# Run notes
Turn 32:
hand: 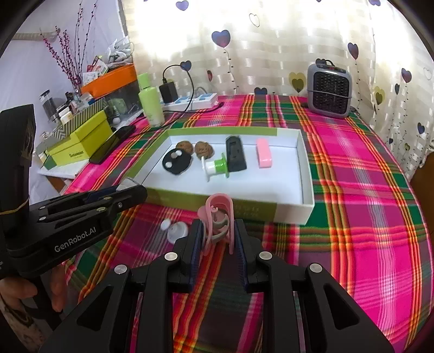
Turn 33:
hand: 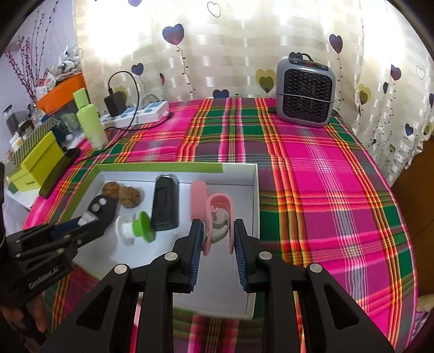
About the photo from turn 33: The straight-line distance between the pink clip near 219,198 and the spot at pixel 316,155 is 196 millimetres.
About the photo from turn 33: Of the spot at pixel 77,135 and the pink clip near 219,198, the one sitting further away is the spot at pixel 77,135.
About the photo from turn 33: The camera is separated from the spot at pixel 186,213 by 183 millimetres.
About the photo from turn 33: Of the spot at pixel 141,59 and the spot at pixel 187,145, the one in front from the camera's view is the spot at pixel 187,145.
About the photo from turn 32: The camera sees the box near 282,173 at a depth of 216 millimetres.
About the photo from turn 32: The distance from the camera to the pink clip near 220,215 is 127 millimetres.
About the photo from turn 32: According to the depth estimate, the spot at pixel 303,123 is 312 millimetres from the camera.
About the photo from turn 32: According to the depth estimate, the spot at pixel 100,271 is 153 millimetres from the camera.
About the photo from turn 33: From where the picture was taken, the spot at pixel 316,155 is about 228 millimetres away.
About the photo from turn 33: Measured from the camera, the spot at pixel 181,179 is 205 millimetres away.
